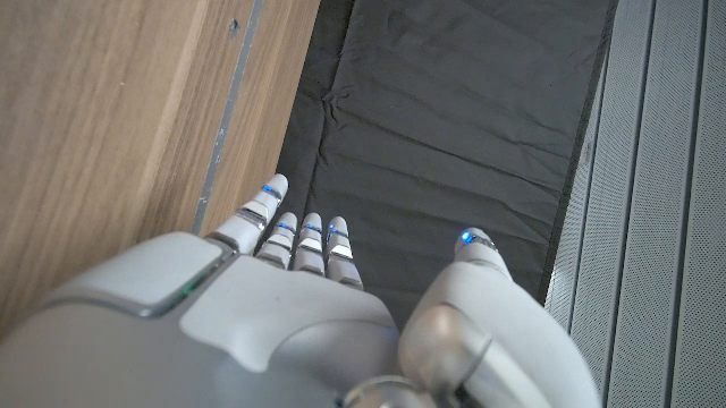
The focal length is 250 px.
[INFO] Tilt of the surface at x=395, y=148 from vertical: 7 deg
